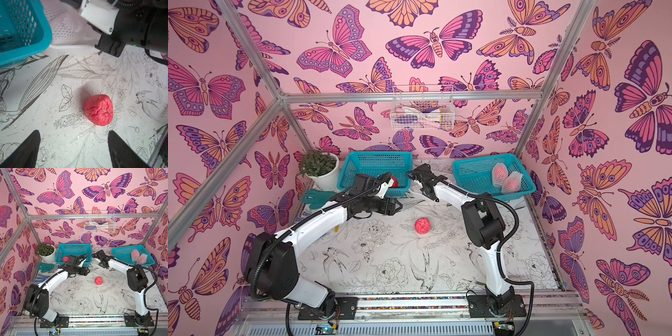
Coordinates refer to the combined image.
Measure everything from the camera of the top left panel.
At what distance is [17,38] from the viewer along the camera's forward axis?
20.8cm

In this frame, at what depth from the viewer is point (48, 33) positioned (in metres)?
0.144

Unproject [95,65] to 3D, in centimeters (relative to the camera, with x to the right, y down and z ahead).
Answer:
(3.7, -5.7, 31.4)

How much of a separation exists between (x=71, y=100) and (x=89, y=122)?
0.076 m

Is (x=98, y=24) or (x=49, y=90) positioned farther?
(x=49, y=90)

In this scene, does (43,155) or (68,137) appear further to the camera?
(68,137)

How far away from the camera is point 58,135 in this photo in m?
0.219

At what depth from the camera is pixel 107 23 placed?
14.6 centimetres

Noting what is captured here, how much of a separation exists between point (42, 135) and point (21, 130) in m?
0.044

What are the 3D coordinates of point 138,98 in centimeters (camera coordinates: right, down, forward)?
(20.4, 5.1, 38.3)

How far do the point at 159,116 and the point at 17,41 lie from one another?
0.557 m

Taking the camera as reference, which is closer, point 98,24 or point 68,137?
point 98,24

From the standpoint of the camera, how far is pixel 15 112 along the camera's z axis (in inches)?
7.30

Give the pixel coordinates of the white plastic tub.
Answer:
(72, 46)

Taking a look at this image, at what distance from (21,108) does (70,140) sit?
0.134 metres

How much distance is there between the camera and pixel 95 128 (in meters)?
0.270

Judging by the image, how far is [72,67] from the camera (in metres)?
0.271

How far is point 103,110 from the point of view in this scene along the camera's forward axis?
0.218 metres
